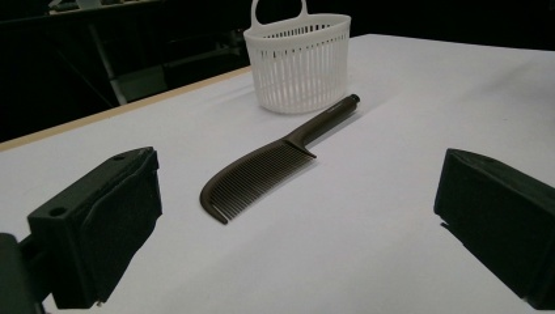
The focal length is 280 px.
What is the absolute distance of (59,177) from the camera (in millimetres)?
279

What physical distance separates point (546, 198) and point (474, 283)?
0.397 ft

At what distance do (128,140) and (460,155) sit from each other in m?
0.341

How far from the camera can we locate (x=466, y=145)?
0.861 ft

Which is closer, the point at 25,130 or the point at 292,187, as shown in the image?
the point at 292,187

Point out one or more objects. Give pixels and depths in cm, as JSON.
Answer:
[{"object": "comb", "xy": [271, 162], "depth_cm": 25.8}]

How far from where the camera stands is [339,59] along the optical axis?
33.4 cm

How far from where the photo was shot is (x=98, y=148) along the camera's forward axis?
0.326m

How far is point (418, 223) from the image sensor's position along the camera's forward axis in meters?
0.191

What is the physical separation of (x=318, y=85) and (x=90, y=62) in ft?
5.345

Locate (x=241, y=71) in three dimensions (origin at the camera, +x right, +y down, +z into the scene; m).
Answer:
(-0.073, -0.180, 0.597)

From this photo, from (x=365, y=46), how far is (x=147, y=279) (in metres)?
0.593

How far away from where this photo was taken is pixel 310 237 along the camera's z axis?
190 millimetres

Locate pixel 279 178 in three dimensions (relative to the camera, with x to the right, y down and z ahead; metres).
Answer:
(0.003, 0.019, 0.241)

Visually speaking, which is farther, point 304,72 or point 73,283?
point 304,72

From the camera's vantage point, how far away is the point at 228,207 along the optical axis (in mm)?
220

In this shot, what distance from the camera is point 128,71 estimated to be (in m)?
1.555

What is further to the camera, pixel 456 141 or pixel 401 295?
pixel 456 141
